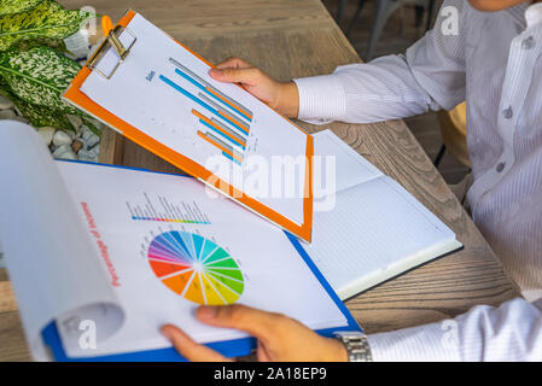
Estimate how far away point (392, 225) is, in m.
0.72
